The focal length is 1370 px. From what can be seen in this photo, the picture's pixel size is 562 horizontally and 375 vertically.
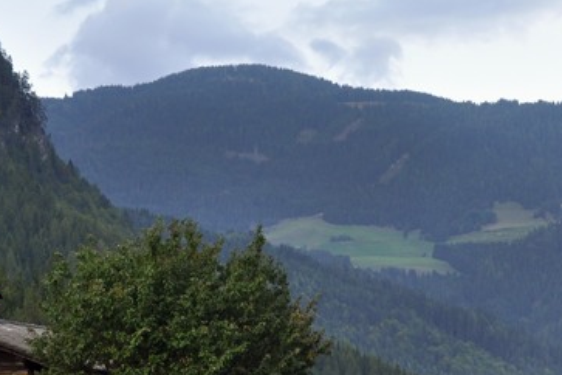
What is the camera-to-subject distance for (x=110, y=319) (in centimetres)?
4501

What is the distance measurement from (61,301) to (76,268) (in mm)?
1432

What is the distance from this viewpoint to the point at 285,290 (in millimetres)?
52093

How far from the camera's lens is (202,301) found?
45574 mm

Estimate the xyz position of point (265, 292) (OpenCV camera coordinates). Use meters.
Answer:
(-0.55, 3.75, 49.07)

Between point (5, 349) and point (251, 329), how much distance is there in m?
8.49

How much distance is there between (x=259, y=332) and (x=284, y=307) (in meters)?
3.31

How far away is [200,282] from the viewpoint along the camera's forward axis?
46.4 m

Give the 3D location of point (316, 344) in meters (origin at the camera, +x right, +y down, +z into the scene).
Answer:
(1.33, 5.89, 51.16)

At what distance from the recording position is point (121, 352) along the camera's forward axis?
4422cm

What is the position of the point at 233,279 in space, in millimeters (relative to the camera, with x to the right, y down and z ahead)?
(-1644, 3175, 47211)

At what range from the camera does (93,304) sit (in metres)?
44.7

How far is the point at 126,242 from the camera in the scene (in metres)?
48.5

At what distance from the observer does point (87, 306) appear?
44980 millimetres

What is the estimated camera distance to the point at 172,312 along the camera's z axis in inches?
1781
